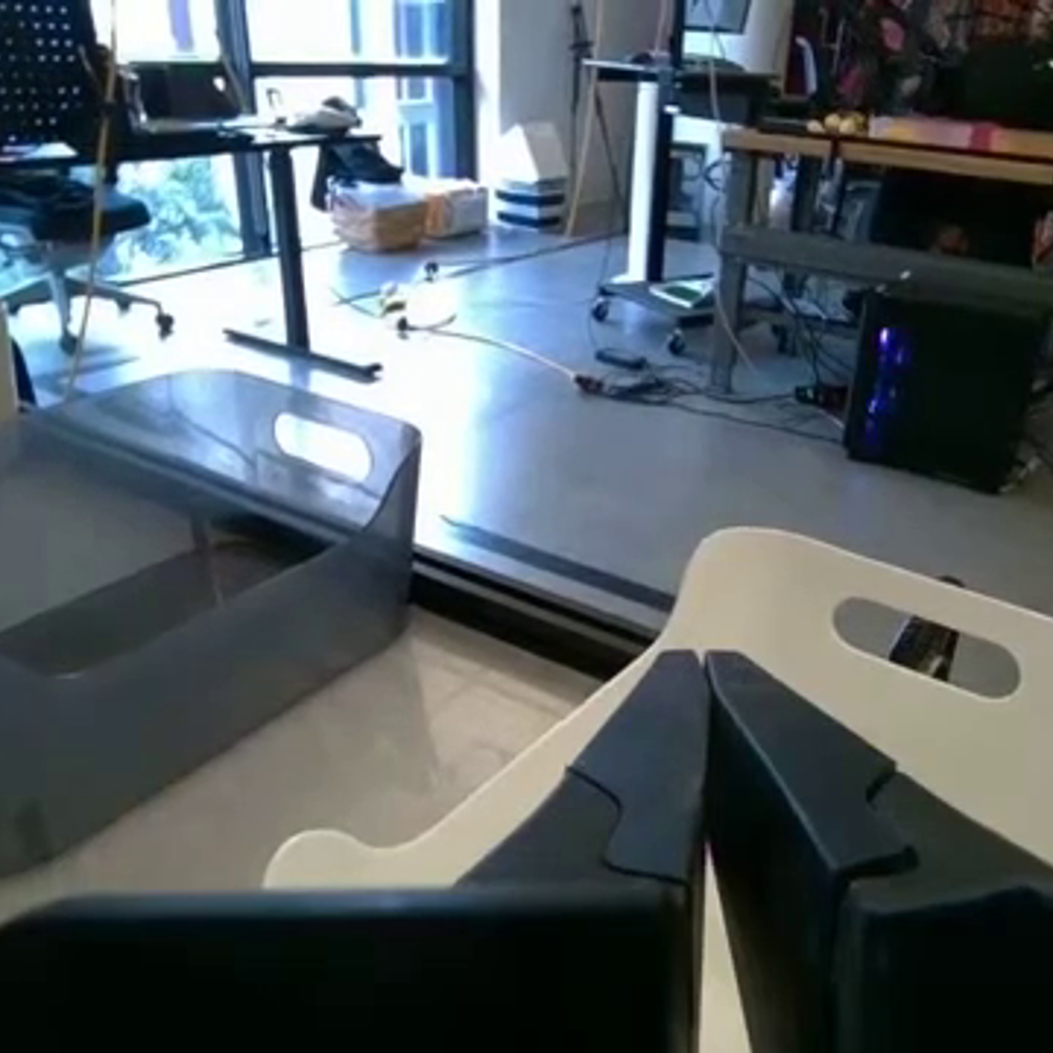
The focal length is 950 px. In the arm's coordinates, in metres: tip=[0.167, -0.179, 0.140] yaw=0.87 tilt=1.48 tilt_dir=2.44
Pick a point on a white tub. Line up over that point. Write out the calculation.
White tub: pixel (957, 688)
Going straight down, the gripper lands: below the picture
Gap right in the picture ~ 0.094 m
Gap up in the picture ~ 0.143 m
Picture right, in the arm's axes = (cos(yaw), sin(yaw)) = (cos(0.87), sin(0.87)) = (0.645, 0.764)
Picture up, in the arm's axes = (-sin(yaw), cos(yaw)) = (-0.764, 0.645)
Move = gap right * picture right + gap up * picture up = 0.094 * (0.645, 0.764) + 0.143 * (-0.764, 0.645) = (-0.049, 0.164) m
Target = tip + move = (0.167, -0.179) + (-0.049, 0.164) = (0.118, -0.015) m
Length of the move = sqrt((-0.049)**2 + 0.164**2) = 0.171 m
Lined up already (within 0.02 m)? 0.171 >= 0.02, so no
